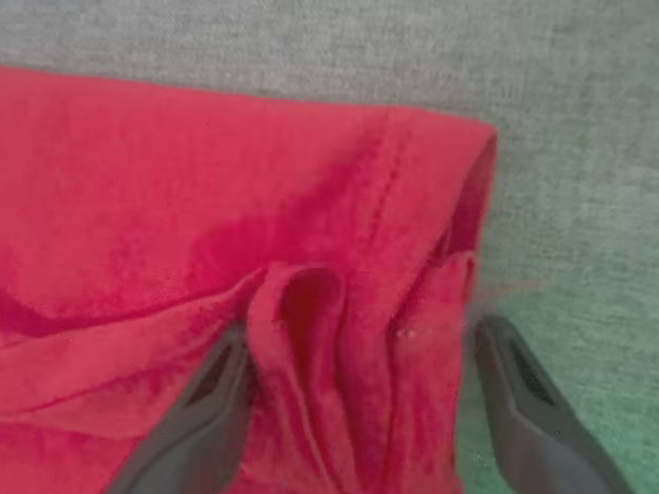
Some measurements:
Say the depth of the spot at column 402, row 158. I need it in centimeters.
9.9 centimeters.
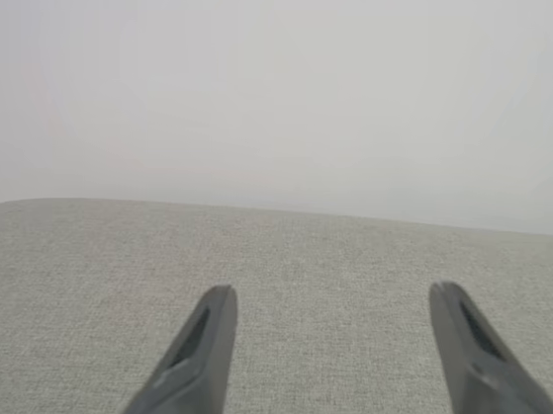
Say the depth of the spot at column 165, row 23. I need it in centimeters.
58.6 centimeters.
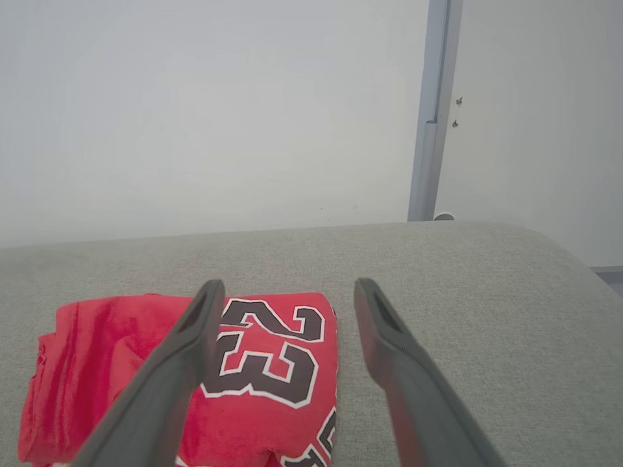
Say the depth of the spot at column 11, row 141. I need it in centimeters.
55.7 centimeters.
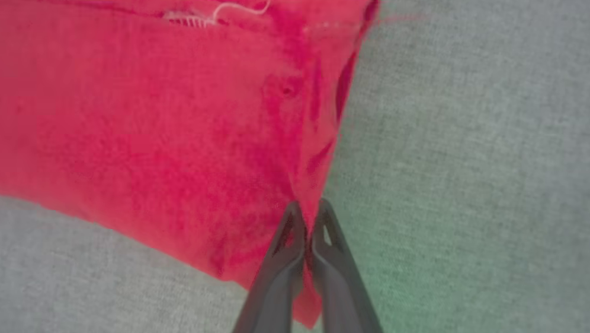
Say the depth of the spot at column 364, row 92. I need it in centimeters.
11.7 centimeters.
